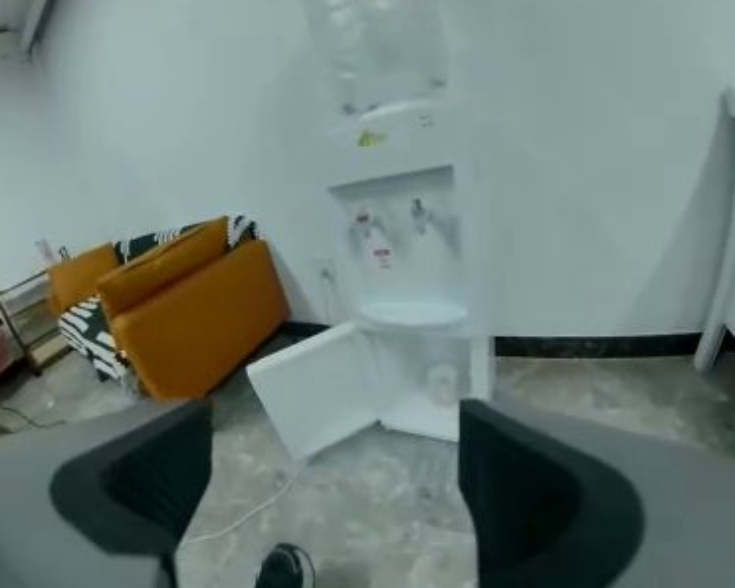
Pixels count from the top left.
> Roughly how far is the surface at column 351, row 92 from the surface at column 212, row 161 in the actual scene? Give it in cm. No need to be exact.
Estimated: 88 cm.
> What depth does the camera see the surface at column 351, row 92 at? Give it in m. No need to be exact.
Close to 0.51 m.
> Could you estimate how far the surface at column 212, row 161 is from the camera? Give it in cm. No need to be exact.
The depth is 109 cm.
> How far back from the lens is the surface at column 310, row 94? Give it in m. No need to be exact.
Roughly 0.81 m.
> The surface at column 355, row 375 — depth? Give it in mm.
That's 808 mm.
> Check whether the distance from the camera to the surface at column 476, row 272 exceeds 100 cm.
No.
